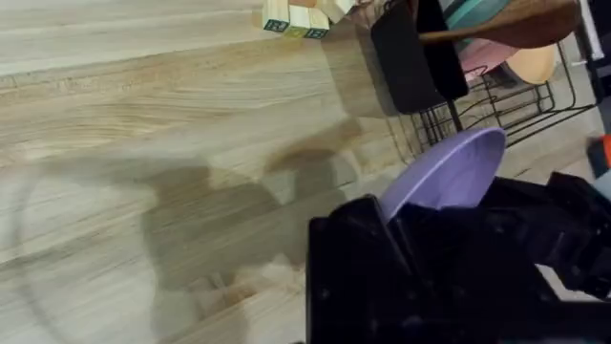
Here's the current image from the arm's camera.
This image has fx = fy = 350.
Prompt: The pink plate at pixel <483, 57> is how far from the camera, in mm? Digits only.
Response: 604

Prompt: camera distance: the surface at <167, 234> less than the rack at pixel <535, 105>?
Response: yes

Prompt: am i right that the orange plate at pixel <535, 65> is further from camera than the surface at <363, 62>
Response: yes

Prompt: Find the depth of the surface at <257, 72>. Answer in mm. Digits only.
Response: 477

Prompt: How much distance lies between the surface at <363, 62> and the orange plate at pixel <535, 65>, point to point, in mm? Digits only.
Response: 394

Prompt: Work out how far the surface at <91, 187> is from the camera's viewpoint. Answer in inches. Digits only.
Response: 15.0

